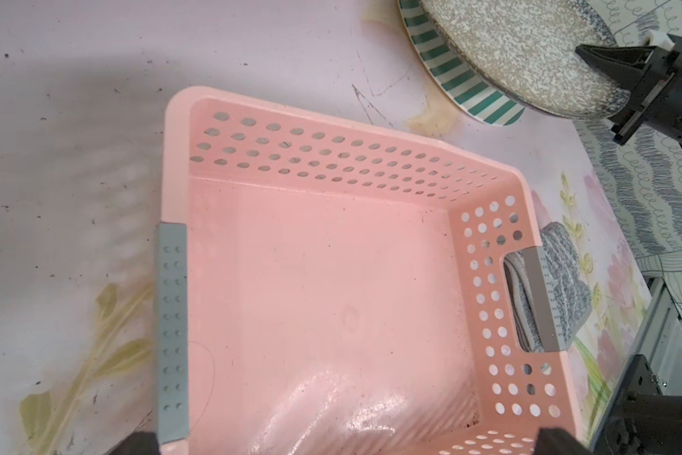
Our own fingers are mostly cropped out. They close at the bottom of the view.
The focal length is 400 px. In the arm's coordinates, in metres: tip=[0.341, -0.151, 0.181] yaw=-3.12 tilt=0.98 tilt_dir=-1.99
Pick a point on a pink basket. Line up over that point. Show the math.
Pink basket: pixel (372, 401)
Going straight down, the gripper lands at: (193, 423)
Error right in the picture: about 0.125 m
Error up in the picture: about 0.009 m
Picture right, in the arm's axes = (cos(yaw), sin(yaw)) = (cos(-3.12), sin(-3.12)) = (-1.000, -0.022)
Picture up, in the arm's axes = (-sin(yaw), cos(yaw)) = (0.022, -1.000)
Move = error right * picture right + error up * picture up = 0.125 * (-1.000, -0.022) + 0.009 * (0.022, -1.000) = (-0.125, -0.012) m
Goal = tip + move = (0.341, -0.151) + (-0.125, -0.012) = (0.216, -0.163) m
Length of the move = sqrt((-0.125)^2 + (-0.012)^2) = 0.126 m
Lined up to begin with (within 0.02 m)? 0.126 >= 0.02, so no
